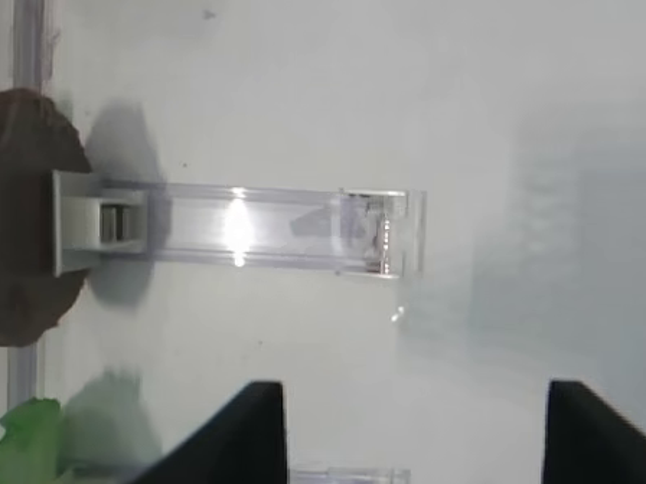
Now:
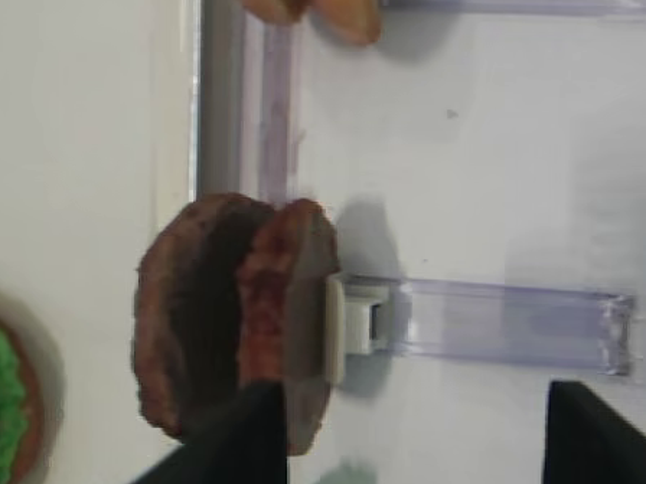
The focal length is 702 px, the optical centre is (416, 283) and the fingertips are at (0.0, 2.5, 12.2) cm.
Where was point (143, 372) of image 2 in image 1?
out of view
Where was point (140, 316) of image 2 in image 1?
out of view
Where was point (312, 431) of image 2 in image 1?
[38, 327]
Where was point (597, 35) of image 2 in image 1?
out of view
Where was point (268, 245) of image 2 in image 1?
out of view
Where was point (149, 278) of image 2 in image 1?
out of view
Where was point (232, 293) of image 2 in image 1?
out of view
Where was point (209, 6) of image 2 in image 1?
out of view
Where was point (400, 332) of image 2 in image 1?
[161, 237]
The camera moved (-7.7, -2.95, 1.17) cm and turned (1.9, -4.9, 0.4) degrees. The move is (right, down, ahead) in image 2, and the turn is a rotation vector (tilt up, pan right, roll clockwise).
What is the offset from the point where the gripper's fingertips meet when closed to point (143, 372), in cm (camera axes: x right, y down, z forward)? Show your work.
In image 1: out of view, so can't triangulate
Depth by eye ≈ 22.7 cm
Right of the camera = (x - centre x) * depth / focal length = (143 - 416) * 22.7 / 702 = -8.8 cm
Down from the camera = (y - centre y) * depth / focal length = (372 - 283) * 22.7 / 702 = 2.9 cm
Offset = (right, down, depth) - fingertips = (-8.8, 2.9, 22.7) - (0.0, 2.5, 12.2) = (-8.8, 0.4, 10.5) cm
Is that point where the fingertips would close? no
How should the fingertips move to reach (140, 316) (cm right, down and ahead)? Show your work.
In image 1: out of view, so can't triangulate
Depth by eye ≈ 22.4 cm
Right of the camera = (x - centre x) * depth / focal length = (140 - 416) * 22.4 / 702 = -8.8 cm
Down from the camera = (y - centre y) * depth / focal length = (316 - 283) * 22.4 / 702 = 1.1 cm
Offset = (right, down, depth) - fingertips = (-8.8, 1.1, 22.4) - (0.0, 2.5, 12.2) = (-8.8, -1.4, 10.2) cm
Is that point where the fingertips would close? no
